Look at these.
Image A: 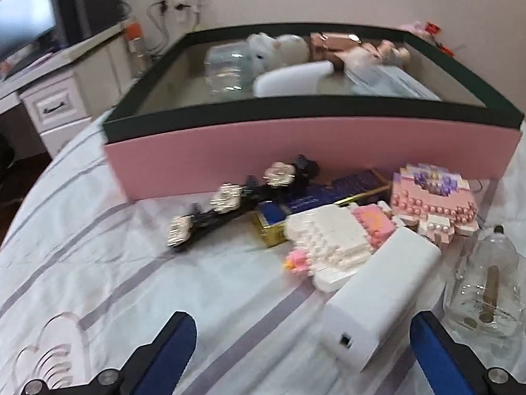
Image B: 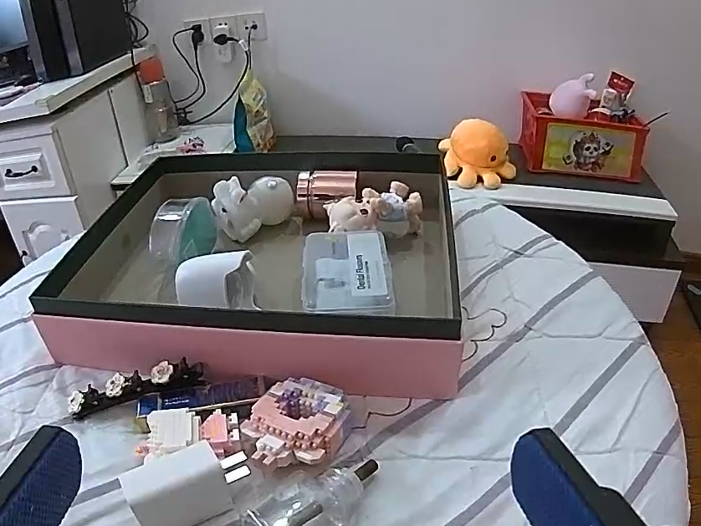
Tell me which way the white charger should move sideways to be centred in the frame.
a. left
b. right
b. right
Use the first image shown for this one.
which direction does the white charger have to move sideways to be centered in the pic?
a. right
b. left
b. left
